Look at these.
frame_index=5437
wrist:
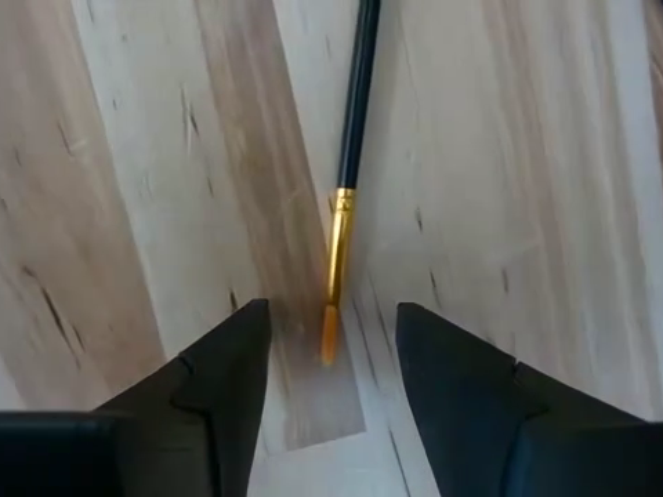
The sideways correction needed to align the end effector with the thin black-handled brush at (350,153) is 0.002 m to the right.
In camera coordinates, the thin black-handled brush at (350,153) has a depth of 0.099 m.
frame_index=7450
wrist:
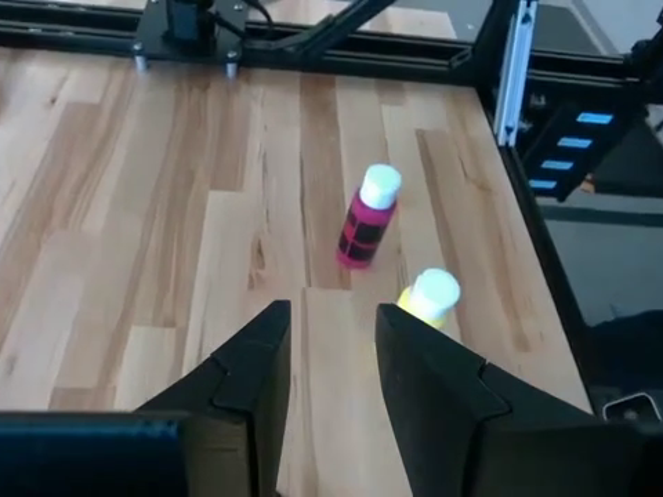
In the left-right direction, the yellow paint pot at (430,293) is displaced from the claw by 0.072 m to the right.
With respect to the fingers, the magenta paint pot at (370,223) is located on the right.
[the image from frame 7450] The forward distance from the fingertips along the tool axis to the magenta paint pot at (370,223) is 0.232 m.
